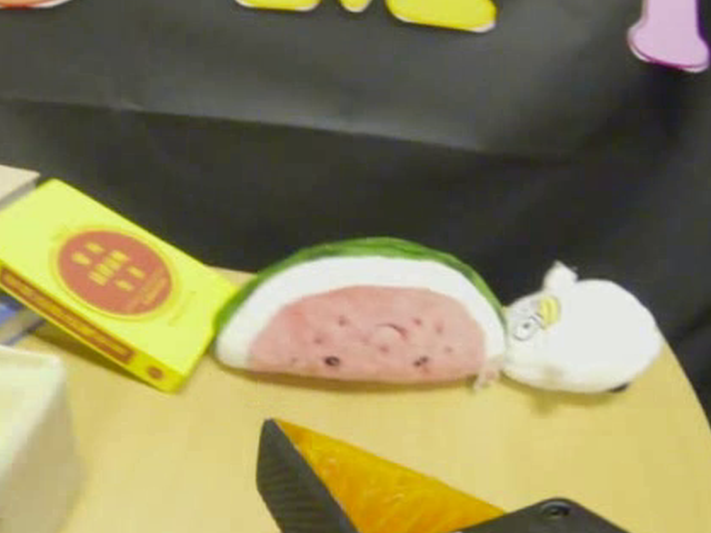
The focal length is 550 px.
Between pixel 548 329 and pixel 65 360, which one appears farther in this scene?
pixel 548 329

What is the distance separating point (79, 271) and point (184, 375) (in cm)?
16.1

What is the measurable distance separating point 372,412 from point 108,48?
635mm

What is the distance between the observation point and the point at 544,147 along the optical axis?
77.5 centimetres

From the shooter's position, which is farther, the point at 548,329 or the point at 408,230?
the point at 408,230

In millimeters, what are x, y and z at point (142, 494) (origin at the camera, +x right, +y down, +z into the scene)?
(-146, 214, 379)

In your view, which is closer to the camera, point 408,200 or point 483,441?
point 483,441

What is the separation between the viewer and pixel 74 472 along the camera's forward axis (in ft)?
1.11

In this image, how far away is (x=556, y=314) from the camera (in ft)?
1.90

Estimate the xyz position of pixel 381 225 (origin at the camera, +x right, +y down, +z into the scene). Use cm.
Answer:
(3.9, -6.7, 81.4)

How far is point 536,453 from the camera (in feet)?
1.69

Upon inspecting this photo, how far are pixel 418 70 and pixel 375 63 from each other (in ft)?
0.20

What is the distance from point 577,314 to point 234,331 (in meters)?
0.37

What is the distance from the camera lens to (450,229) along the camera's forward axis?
2.715 ft

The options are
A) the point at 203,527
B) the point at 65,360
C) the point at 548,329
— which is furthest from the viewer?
the point at 548,329

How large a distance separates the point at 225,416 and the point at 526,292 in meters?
0.59

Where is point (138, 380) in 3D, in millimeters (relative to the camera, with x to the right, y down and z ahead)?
(-198, 131, 491)

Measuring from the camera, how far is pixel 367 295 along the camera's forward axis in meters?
0.52

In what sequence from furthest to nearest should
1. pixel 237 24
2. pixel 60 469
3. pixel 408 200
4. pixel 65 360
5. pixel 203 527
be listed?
pixel 408 200 > pixel 237 24 > pixel 65 360 > pixel 203 527 > pixel 60 469

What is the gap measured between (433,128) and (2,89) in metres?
0.65

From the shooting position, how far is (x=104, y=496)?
0.36 m

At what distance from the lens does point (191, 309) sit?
544mm

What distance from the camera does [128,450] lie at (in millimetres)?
413
